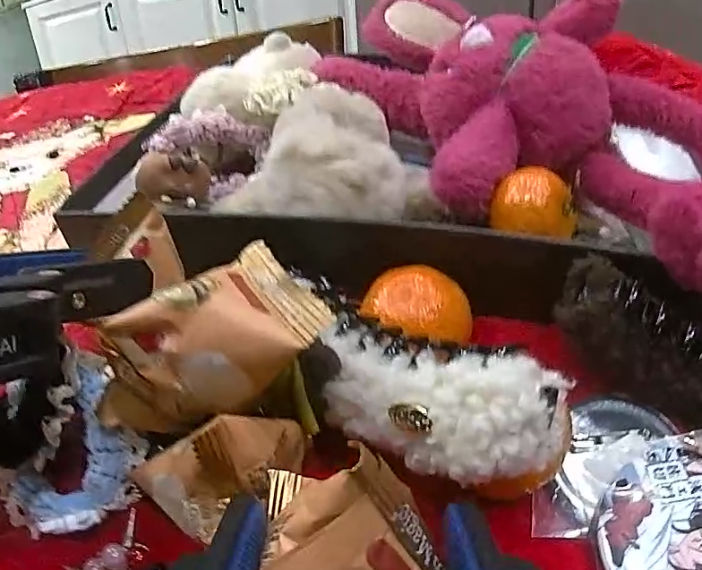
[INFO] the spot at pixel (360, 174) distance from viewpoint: 8 inches
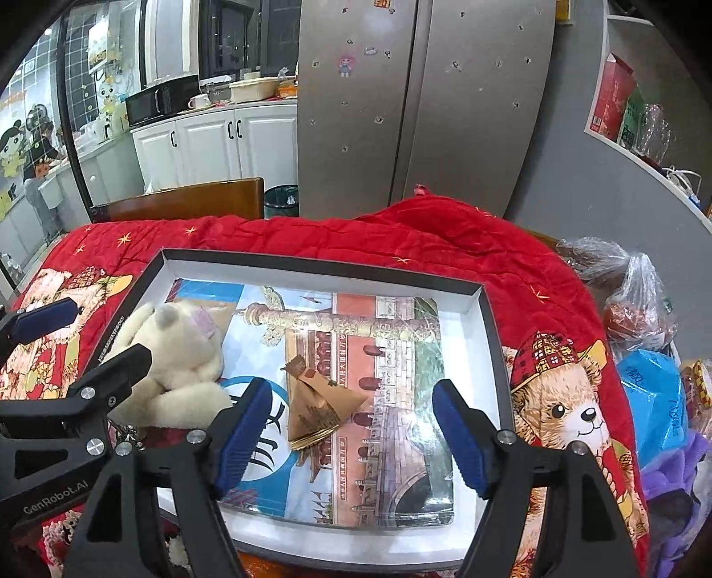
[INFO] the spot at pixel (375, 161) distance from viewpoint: 37 inches
